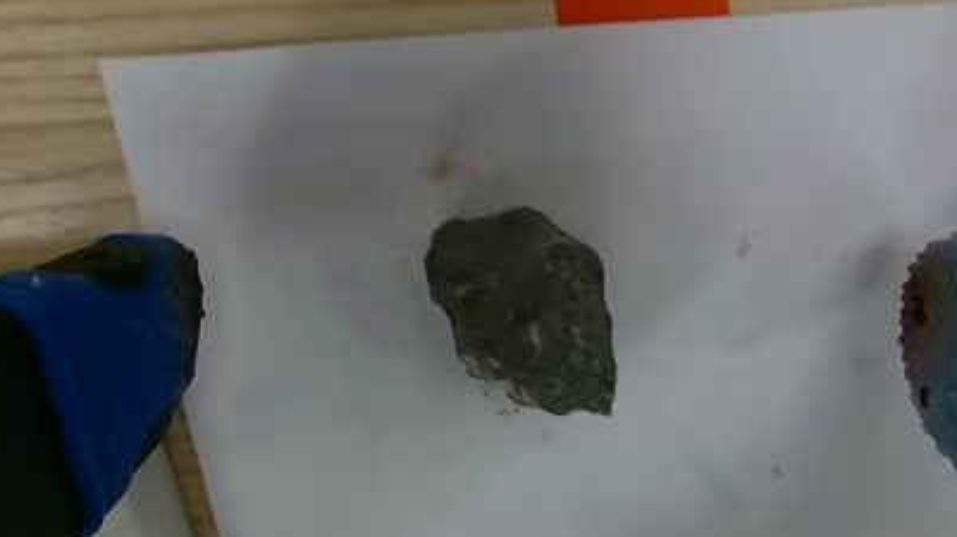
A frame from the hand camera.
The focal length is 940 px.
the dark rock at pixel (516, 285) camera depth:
11 cm
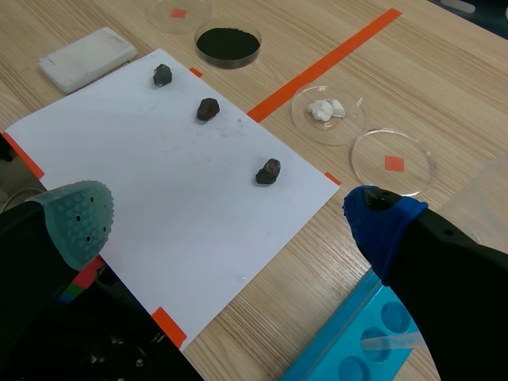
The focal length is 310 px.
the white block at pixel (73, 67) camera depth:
36 cm
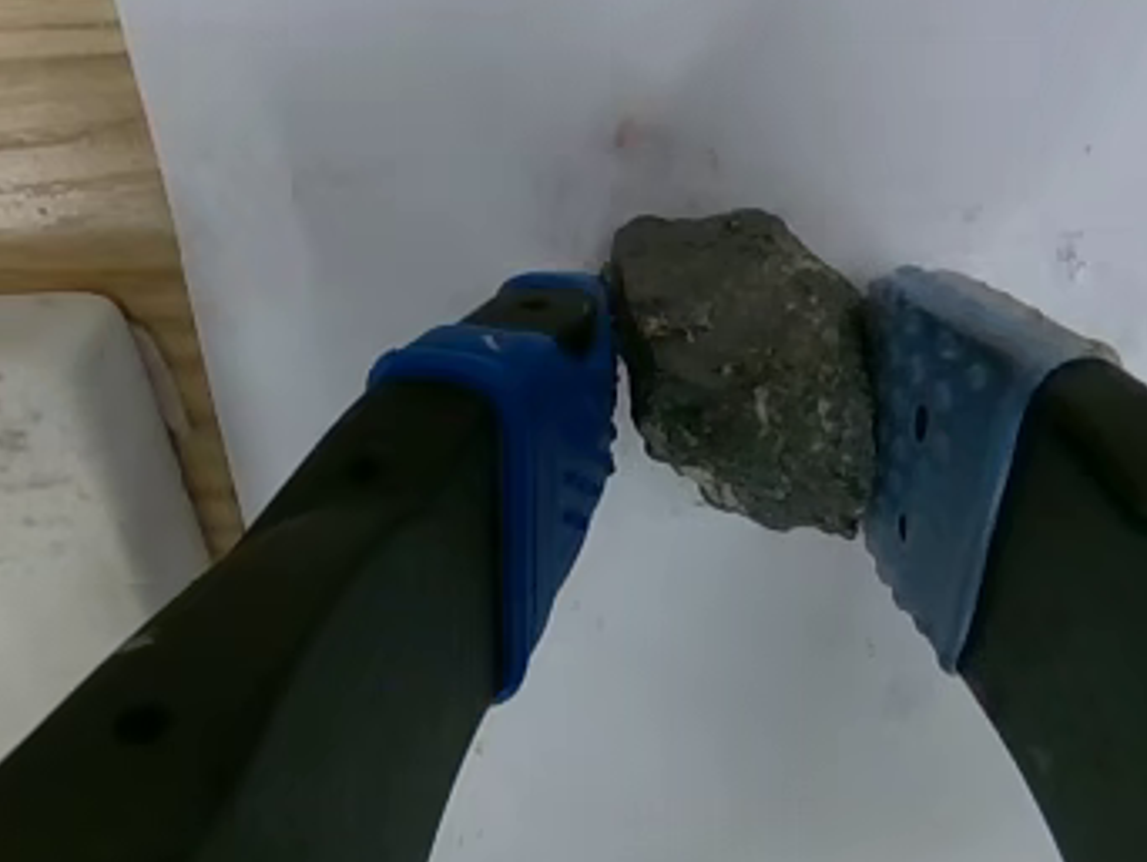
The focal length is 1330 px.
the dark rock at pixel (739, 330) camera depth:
12 cm
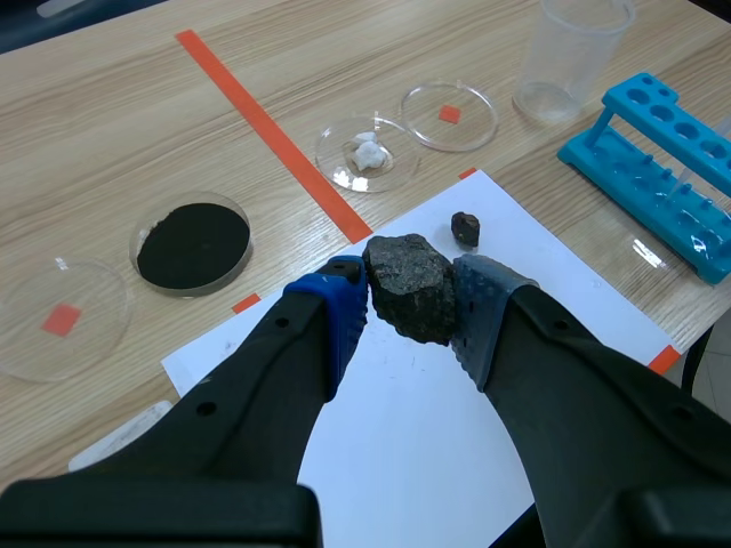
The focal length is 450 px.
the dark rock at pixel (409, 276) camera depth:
15 cm
